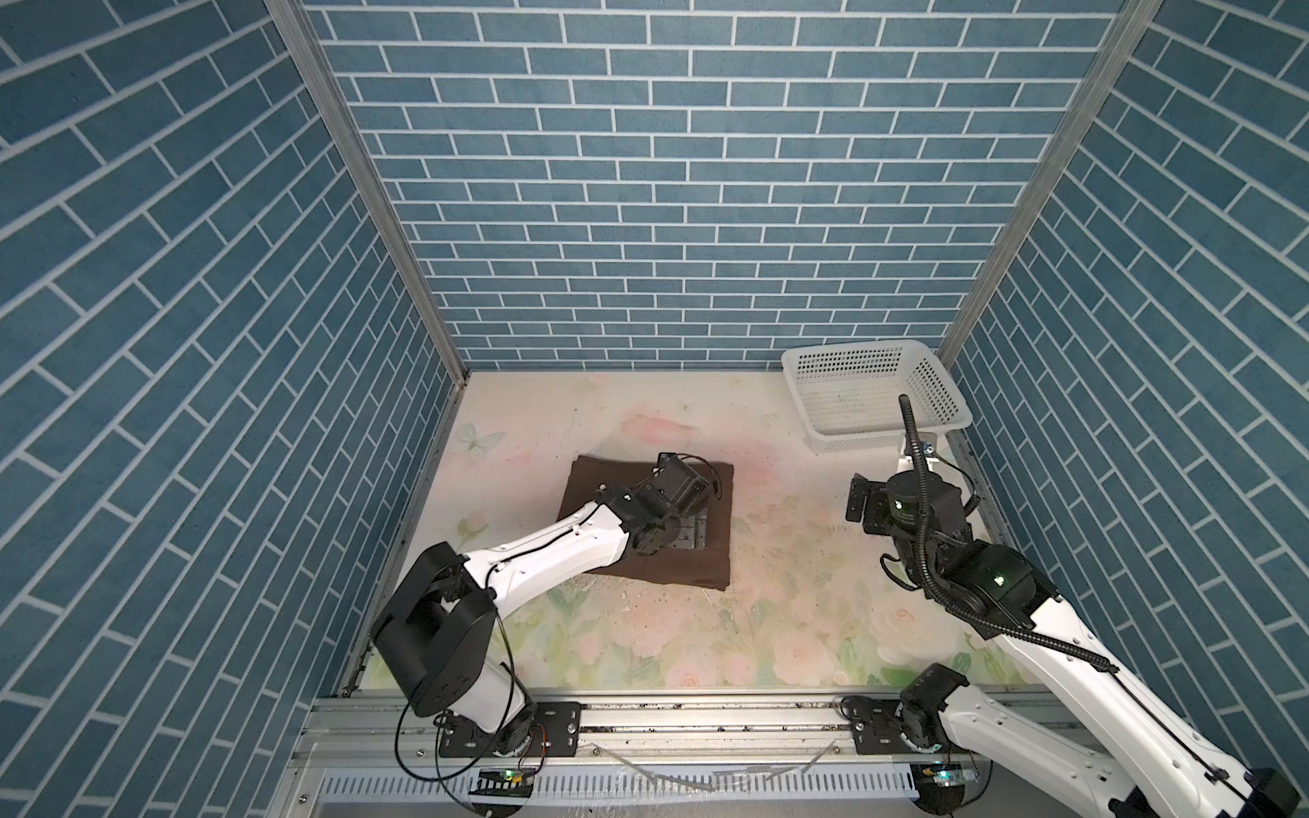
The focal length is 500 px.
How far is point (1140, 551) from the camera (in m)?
0.72
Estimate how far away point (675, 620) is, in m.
0.86
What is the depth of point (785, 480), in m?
1.04
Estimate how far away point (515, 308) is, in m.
1.12
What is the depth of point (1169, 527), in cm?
68.0
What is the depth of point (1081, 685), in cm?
44.0
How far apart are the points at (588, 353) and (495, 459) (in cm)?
33.7
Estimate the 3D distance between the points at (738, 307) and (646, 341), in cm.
23.3
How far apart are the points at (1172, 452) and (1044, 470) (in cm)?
24.1
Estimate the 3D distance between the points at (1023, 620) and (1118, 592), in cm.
46.9
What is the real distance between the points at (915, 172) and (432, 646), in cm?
101.2
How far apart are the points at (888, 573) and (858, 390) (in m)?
0.68
